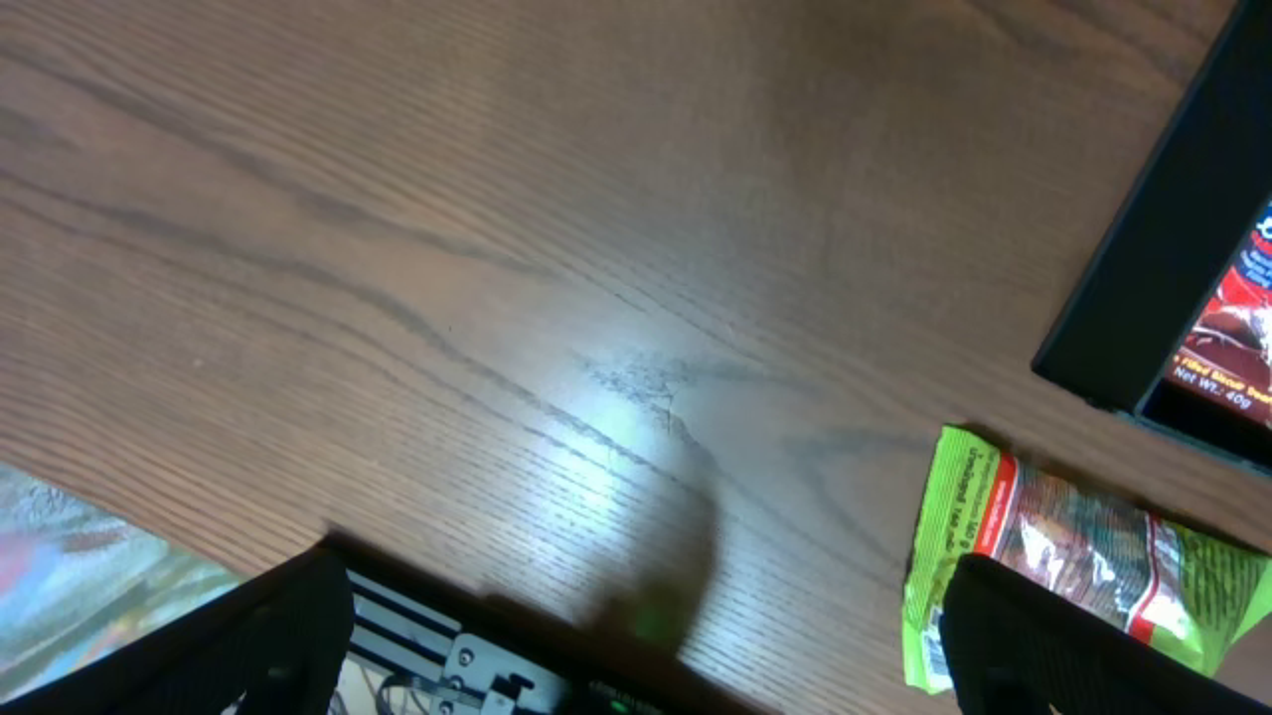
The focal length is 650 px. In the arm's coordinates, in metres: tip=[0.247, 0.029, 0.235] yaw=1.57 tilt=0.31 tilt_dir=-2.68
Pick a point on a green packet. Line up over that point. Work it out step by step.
Green packet: pixel (1173, 584)
Spot straight below the gripper: (704, 338)
Error right in the picture ≈ 0.218 m
Error up in the picture ≈ -0.101 m
Picture right, in the arm's axes = (cos(yaw), sin(yaw)) = (cos(1.57), sin(1.57)) = (0.001, 1.000)
Picture up, in the arm's axes = (-sin(yaw), cos(yaw)) = (-1.000, 0.001)
Move = error right × picture right + error up × picture up = 0.218 × (0.001, 1.000) + (-0.101) × (-1.000, 0.001) = (0.101, 0.218) m
Goal = tip + move = (0.247, 0.029) + (0.101, 0.218) = (0.348, 0.247) m
Distance to move = √(0.101² + 0.218²) = 0.240 m
Lined up to begin with (within 0.02 m)? 0.240 ≥ 0.02, so no
